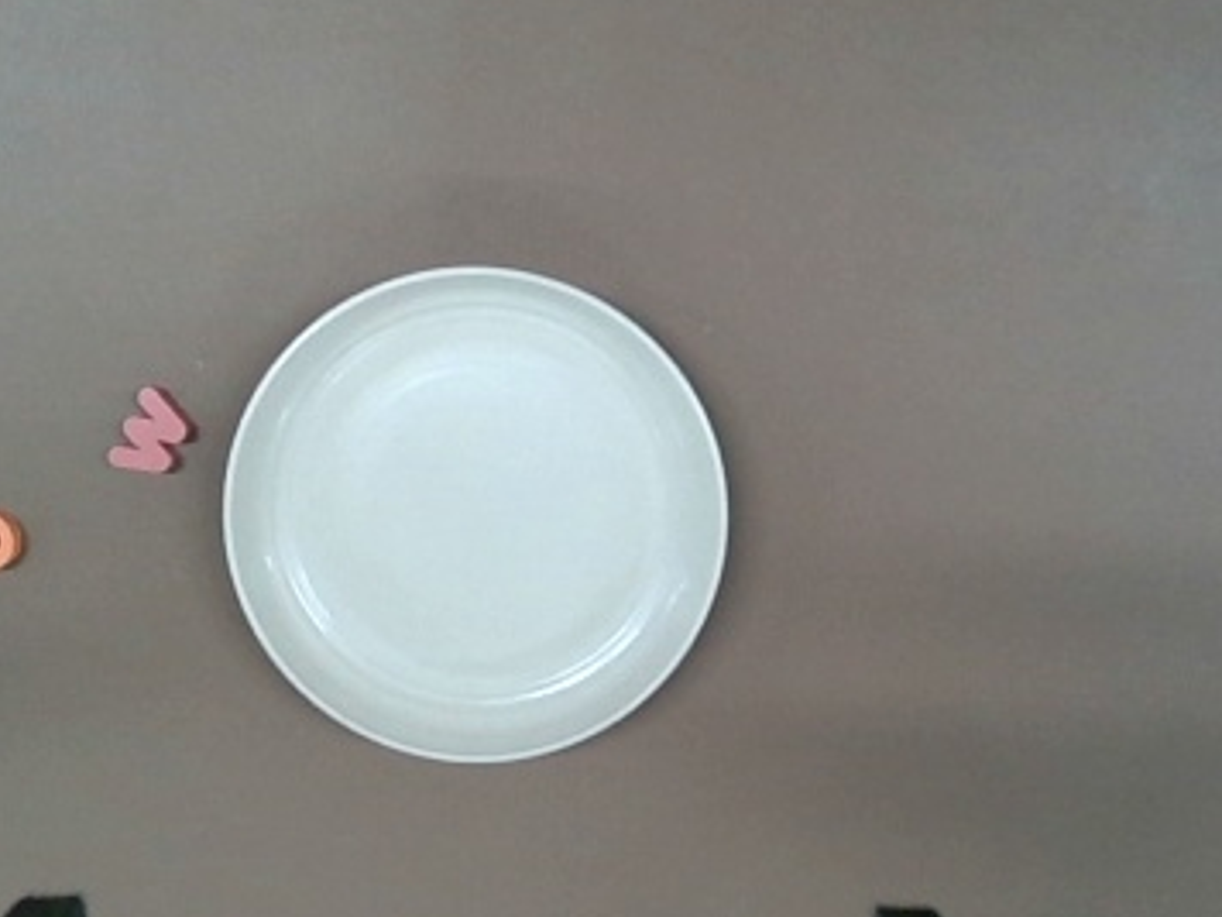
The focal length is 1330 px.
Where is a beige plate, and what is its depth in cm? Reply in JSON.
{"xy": [475, 516], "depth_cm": 54.4}
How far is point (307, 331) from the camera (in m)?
0.524
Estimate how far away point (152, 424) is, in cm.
54.9
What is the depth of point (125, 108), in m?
0.534
